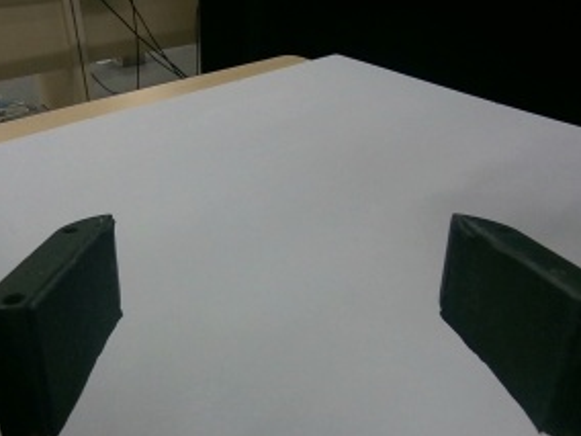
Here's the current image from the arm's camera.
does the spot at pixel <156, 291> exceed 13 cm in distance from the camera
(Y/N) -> Y
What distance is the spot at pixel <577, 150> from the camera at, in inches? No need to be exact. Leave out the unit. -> 19
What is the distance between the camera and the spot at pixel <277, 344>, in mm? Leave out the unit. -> 238
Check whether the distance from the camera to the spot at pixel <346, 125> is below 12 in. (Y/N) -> N
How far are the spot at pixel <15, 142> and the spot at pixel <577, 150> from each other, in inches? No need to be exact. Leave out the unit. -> 22
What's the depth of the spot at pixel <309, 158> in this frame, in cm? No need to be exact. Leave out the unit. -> 41
